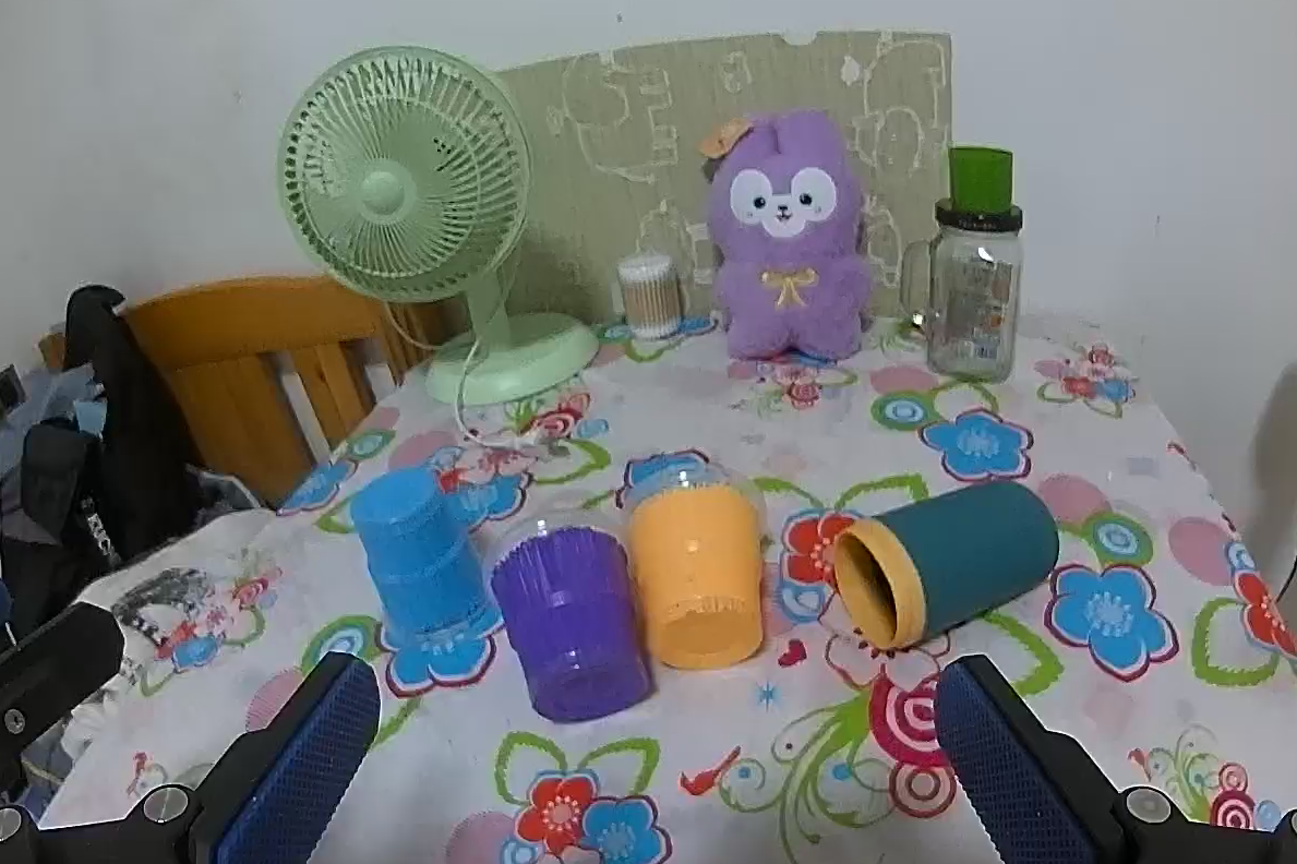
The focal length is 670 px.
Question: If a tracker's offset is estimated x minus true x (rightward positive), and it put the estimate on the orange cup at (x=698, y=574) when the truth was the blue cup at (x=422, y=563), is the offset positive or negative?
Answer: Positive

Question: A guess about which side of the blue cup at (x=422, y=563) the orange cup at (x=698, y=574) is on turned out correct. Which side was guessed, left or right?
Answer: Right

